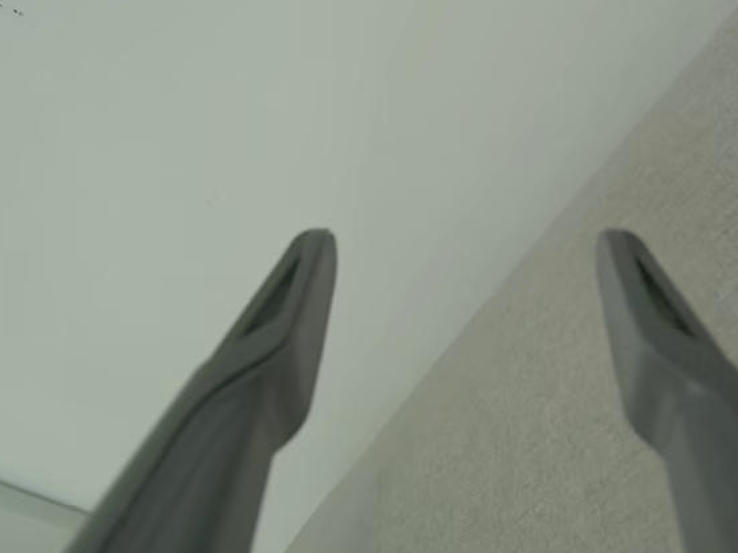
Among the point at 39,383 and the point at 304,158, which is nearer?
the point at 304,158

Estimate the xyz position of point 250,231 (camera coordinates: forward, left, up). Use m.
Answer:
(0.754, 0.133, 0.053)

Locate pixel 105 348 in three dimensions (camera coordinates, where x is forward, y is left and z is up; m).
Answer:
(0.899, 0.339, -0.090)

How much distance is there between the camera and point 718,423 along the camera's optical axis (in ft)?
0.22

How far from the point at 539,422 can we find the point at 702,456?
29.2 cm

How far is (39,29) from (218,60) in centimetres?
17.9

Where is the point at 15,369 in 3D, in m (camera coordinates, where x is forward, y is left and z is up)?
(0.951, 0.476, -0.123)

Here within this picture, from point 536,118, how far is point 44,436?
2.793 ft

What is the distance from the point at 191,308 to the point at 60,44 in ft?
1.09

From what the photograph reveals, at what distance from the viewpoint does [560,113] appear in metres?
0.61

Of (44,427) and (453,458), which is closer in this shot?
(453,458)

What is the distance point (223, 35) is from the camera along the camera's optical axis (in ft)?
2.06

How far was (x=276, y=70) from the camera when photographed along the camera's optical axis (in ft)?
2.09

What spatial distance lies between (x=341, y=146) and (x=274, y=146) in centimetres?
7.2

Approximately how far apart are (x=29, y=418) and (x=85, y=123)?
0.50m

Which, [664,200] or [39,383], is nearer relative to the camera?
[664,200]

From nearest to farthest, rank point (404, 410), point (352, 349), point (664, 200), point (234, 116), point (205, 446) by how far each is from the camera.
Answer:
point (205, 446) < point (664, 200) < point (404, 410) < point (234, 116) < point (352, 349)

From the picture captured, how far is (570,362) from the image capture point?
1.136 ft

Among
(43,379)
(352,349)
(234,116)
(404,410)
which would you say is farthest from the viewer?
(43,379)

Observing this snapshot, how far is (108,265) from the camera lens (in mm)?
818

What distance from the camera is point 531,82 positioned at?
598 mm

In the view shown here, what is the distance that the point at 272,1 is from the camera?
59.9cm

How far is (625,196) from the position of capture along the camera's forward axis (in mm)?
378
